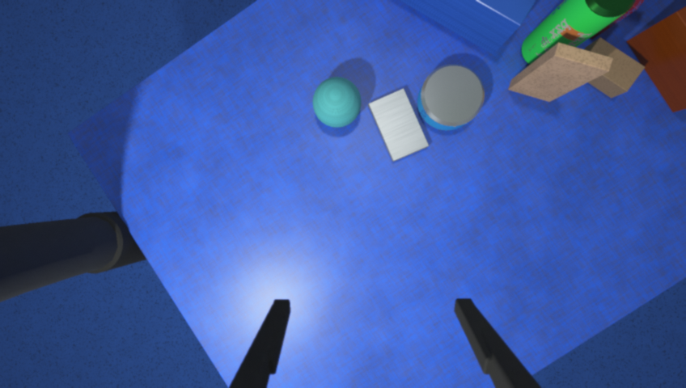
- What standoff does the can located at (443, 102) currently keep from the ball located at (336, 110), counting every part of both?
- ~0.082 m
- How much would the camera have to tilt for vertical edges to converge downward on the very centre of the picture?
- ~3°
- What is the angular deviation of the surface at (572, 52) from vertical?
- ~90°
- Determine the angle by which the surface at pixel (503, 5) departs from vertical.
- ~90°
